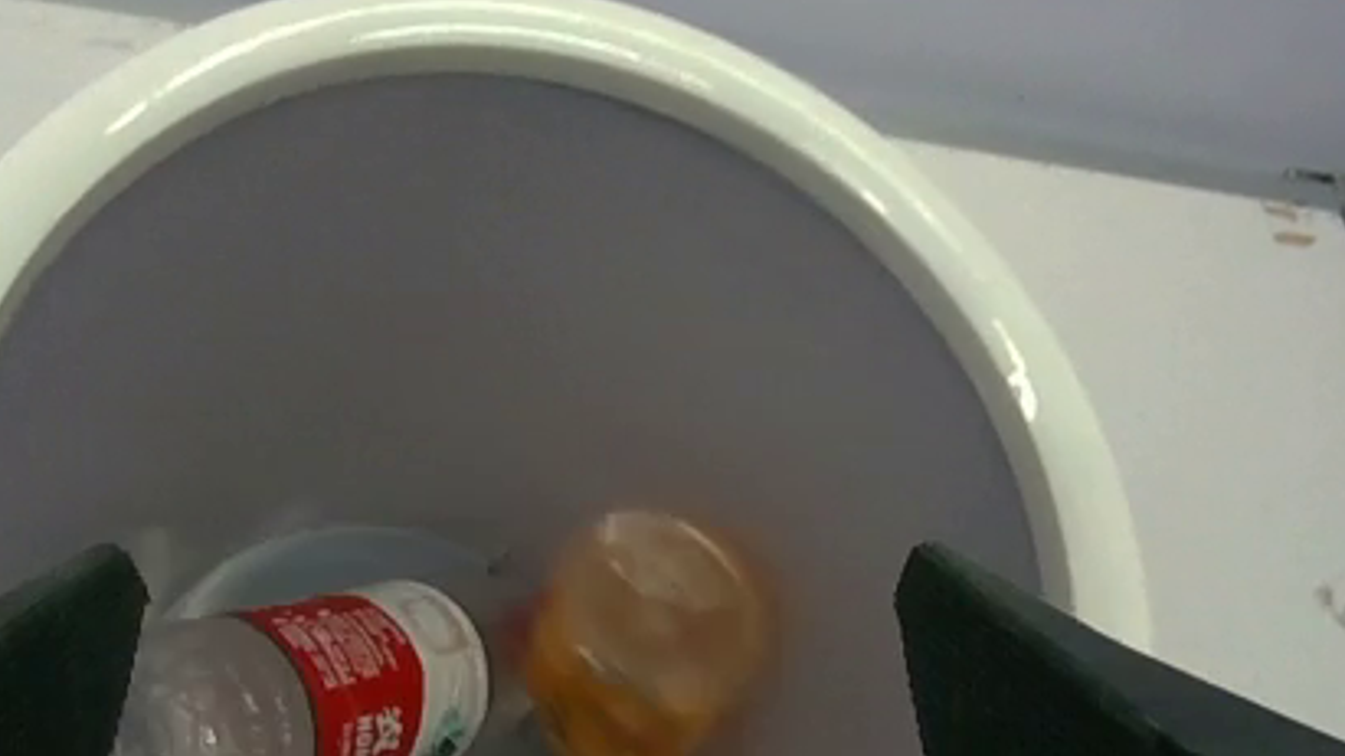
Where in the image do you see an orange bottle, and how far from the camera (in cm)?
(x=643, y=639), 38.0 centimetres
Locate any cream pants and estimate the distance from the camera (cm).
not found
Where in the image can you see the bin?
(x=489, y=31)
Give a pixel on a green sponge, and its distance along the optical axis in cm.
can't see any green sponge
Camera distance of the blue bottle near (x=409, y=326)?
not in this picture
